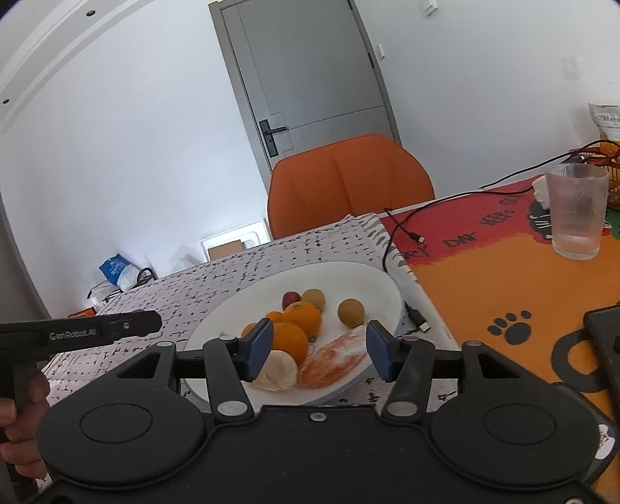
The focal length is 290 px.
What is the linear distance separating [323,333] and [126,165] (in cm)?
200.7

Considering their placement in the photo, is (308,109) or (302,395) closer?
(302,395)

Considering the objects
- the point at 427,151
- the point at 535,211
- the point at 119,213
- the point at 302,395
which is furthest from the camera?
the point at 119,213

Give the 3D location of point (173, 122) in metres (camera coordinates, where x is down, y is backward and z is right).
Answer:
(-0.854, -1.534, -0.922)

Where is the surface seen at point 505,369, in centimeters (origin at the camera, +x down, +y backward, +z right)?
(3.4, -6.8, 5.6)

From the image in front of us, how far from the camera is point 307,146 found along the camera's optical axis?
5.394 feet

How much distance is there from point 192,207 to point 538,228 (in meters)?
1.838

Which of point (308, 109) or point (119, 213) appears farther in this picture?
point (119, 213)

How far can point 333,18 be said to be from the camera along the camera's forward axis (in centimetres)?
134.2

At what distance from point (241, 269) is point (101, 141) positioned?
6.349 ft

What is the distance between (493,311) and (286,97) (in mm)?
1673

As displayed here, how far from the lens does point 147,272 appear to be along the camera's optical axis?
1.824 meters

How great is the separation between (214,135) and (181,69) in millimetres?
534

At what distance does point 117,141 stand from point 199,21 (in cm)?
98.1

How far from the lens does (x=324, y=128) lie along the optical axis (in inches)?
63.44

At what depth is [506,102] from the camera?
0.611 m

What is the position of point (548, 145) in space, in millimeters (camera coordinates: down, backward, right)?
(-278, -515, 577)

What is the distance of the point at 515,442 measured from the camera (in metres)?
0.038

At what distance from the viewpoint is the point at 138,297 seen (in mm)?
548

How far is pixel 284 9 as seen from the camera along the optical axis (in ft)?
4.266

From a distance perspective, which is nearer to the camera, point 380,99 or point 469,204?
point 469,204

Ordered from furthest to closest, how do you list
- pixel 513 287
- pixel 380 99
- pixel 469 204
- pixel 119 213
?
pixel 119 213 > pixel 380 99 > pixel 469 204 > pixel 513 287

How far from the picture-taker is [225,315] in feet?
0.994
